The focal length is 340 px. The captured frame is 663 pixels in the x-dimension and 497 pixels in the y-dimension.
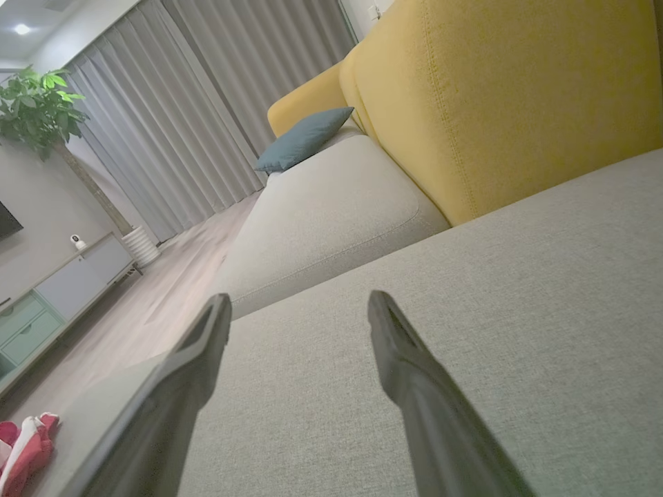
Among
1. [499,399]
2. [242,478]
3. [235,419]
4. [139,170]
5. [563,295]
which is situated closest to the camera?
[499,399]

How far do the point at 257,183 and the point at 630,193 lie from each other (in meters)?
3.788

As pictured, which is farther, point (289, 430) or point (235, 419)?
point (235, 419)

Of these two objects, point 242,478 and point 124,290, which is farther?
point 124,290

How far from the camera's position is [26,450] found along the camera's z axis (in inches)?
14.92

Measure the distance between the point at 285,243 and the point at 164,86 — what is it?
3.595 metres

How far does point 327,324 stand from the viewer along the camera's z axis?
1.261ft

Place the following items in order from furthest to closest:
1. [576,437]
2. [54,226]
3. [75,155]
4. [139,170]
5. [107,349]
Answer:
1. [139,170]
2. [75,155]
3. [54,226]
4. [107,349]
5. [576,437]

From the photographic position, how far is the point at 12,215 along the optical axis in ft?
8.135

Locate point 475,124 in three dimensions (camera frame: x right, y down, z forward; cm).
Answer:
(20.2, -17.4, 51.7)

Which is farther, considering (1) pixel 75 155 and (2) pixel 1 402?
(1) pixel 75 155

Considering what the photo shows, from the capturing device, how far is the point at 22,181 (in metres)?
2.692

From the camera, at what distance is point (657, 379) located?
20.2 centimetres

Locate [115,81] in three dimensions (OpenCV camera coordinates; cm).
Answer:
(-226.5, -176.4, 344.7)

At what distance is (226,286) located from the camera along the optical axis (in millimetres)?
742

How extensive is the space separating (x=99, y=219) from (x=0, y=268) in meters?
1.170

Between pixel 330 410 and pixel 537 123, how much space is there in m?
0.479

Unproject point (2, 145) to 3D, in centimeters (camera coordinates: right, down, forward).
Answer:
(-283.3, -90.4, 264.4)

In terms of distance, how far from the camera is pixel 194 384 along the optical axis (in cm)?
7.4

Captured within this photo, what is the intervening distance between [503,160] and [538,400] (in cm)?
40.3

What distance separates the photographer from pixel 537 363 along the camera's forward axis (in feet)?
0.791

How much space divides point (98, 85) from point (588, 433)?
4565mm

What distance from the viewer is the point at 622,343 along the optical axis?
22.9 centimetres
